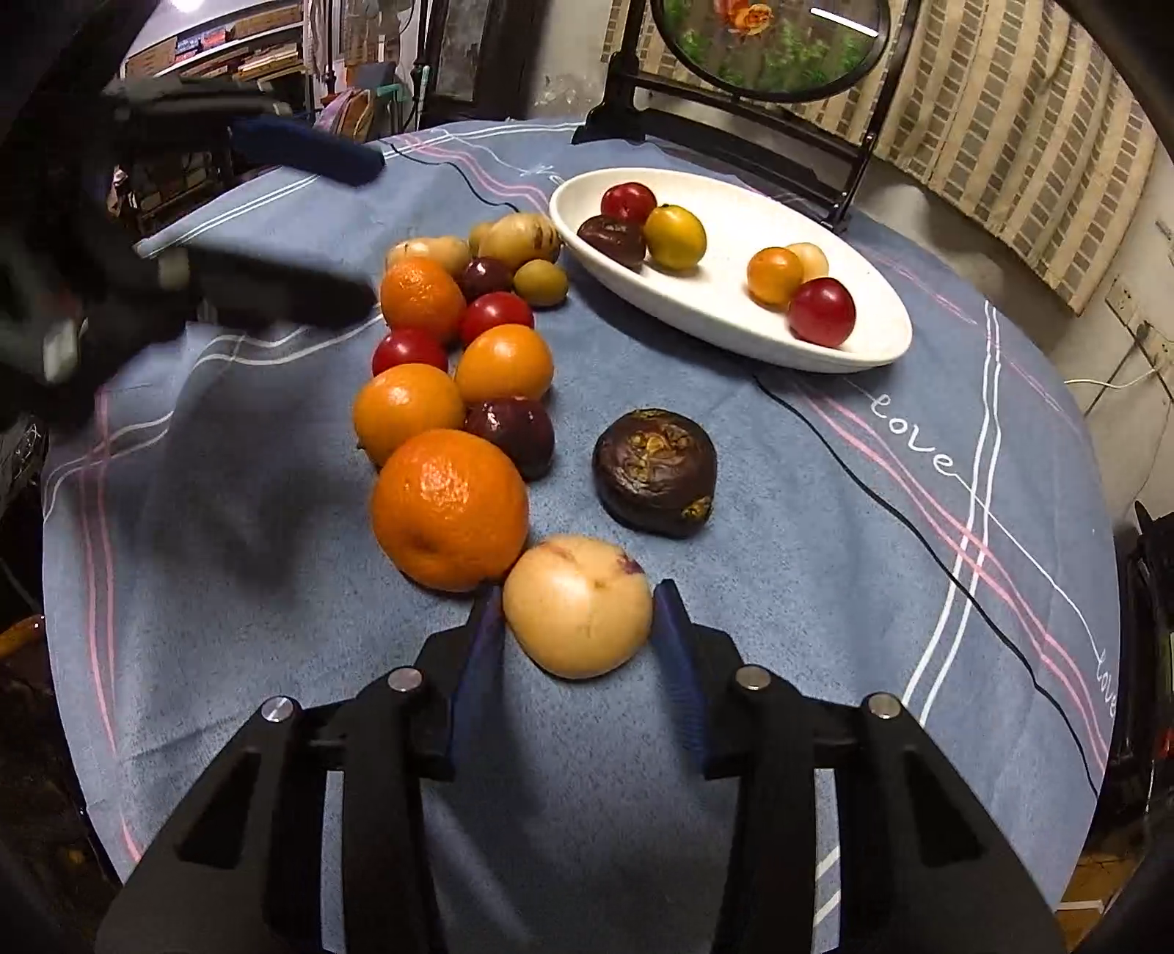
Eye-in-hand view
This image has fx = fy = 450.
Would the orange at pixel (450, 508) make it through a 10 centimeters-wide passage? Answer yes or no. Yes
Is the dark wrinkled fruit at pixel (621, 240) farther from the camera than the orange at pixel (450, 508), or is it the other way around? The dark wrinkled fruit
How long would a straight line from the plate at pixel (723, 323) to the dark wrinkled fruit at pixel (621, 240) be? Approx. 8.9 centimeters
